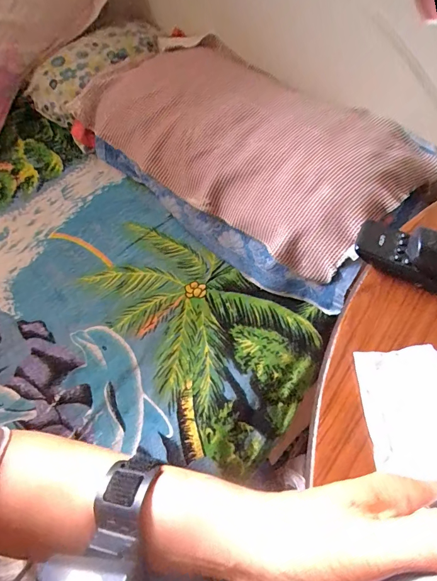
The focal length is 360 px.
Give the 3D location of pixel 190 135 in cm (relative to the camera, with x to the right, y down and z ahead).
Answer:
(-5.3, -29.4, 68.1)

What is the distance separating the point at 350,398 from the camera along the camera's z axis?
30.6 centimetres

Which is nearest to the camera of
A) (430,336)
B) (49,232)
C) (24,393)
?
(430,336)

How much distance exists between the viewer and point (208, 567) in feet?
0.700

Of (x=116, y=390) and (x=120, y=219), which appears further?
(x=120, y=219)

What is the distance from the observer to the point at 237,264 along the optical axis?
0.694m

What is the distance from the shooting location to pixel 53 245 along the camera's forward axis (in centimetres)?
70.9

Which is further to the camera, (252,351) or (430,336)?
(252,351)

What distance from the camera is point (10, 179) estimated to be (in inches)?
30.08

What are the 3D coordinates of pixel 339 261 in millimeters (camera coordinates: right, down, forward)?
(187, -46, 558)

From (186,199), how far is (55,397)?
1.347 ft

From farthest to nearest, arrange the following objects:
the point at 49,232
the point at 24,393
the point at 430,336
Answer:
the point at 49,232, the point at 24,393, the point at 430,336

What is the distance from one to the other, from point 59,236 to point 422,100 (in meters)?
1.080

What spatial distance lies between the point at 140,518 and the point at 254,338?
41.8 centimetres

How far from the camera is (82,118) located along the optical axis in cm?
73.8

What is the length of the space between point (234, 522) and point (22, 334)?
1.855ft

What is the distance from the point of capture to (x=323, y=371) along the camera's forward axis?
0.318 meters

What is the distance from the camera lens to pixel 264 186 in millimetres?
637

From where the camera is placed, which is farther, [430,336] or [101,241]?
[101,241]

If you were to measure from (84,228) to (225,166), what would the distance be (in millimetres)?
311

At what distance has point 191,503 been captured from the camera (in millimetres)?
217

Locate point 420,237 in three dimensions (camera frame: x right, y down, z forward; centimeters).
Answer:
(19.0, -5.0, 33.5)

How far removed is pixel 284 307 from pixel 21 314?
0.469 m
